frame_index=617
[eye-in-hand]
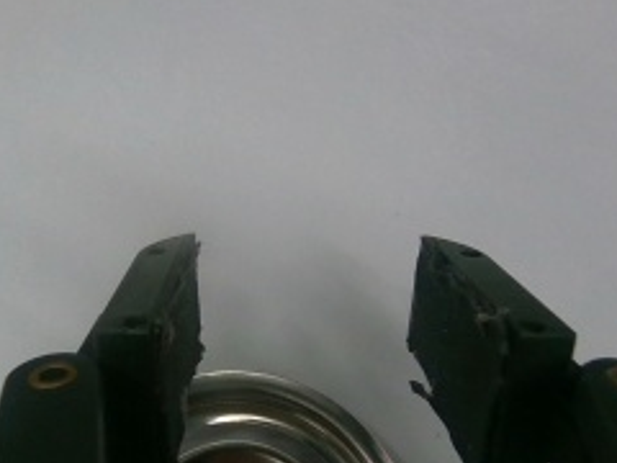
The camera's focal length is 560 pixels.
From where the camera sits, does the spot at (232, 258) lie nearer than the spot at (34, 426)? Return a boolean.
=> false
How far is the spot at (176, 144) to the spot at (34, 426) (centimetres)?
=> 12.8 cm
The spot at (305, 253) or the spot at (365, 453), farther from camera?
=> the spot at (305, 253)
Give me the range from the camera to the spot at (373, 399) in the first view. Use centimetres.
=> 14.0 cm
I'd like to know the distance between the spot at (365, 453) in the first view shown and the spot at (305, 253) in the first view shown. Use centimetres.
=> 6.0 cm
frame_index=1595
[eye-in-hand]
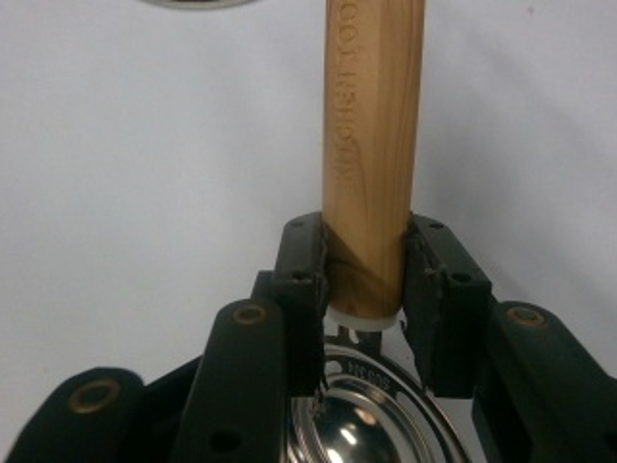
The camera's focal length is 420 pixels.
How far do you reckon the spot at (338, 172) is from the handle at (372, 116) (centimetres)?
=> 1.4 cm
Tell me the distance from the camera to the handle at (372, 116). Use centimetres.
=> 8.7 cm
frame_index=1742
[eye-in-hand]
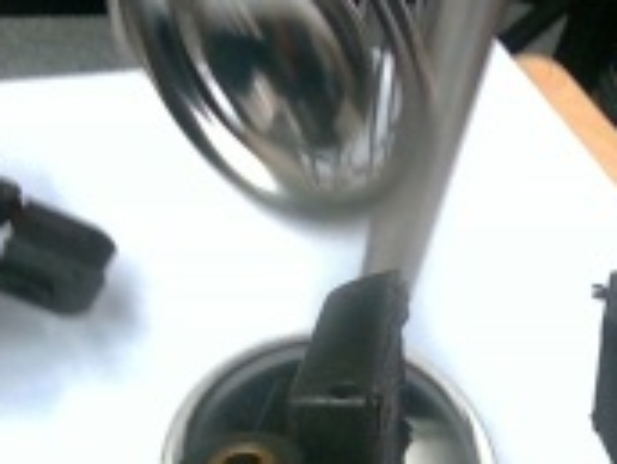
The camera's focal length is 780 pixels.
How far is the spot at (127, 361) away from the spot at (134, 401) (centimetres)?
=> 2.2 cm
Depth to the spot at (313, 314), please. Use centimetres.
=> 40.0 cm
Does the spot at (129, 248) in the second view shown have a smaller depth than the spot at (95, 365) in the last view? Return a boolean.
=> true
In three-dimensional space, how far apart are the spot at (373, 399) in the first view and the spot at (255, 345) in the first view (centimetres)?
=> 3.3 cm
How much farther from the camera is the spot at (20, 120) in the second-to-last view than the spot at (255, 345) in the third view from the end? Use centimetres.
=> 4.4 cm
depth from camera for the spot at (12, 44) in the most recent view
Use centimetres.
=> 133.2 cm
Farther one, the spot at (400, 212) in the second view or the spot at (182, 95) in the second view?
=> the spot at (182, 95) in the second view
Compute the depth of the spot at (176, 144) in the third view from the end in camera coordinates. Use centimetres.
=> 17.5 cm
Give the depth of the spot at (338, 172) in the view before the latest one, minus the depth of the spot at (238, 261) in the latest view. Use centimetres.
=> -32.8 cm
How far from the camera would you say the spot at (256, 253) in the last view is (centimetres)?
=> 42.5 cm
